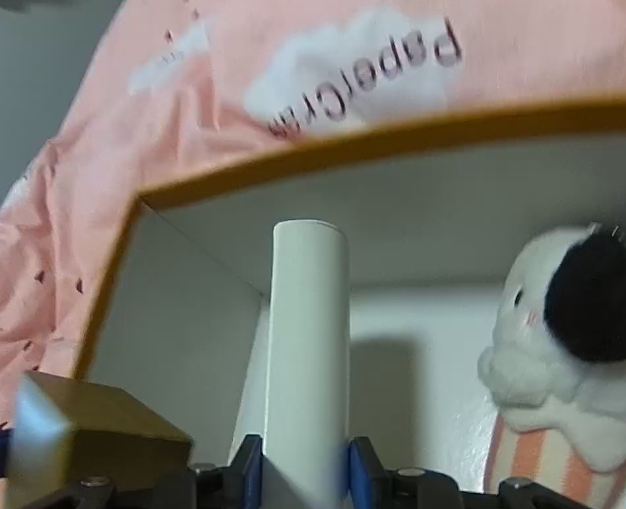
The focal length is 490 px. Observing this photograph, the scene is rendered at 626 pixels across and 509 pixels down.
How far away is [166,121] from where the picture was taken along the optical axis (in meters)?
0.395

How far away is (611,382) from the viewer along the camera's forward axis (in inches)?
4.83

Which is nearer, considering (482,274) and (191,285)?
(482,274)

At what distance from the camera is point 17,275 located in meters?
0.444

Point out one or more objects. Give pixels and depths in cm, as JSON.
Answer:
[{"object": "slim white box", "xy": [309, 348], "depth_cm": 13.7}]

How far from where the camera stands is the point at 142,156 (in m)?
0.403

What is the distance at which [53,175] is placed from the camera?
0.522m

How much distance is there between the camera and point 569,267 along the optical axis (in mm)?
127

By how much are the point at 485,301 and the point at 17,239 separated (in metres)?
0.460

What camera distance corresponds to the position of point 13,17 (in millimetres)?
1244

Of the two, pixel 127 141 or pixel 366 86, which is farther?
pixel 127 141

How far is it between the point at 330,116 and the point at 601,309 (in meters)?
0.220

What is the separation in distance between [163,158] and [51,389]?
0.294 m

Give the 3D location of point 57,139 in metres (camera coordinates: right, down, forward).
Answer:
(-0.333, -0.162, 0.577)

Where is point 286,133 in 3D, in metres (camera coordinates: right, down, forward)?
(-0.018, -0.083, 0.330)

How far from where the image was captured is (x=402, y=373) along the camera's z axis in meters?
0.236

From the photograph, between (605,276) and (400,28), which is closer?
(605,276)

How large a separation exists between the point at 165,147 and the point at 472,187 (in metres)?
0.298
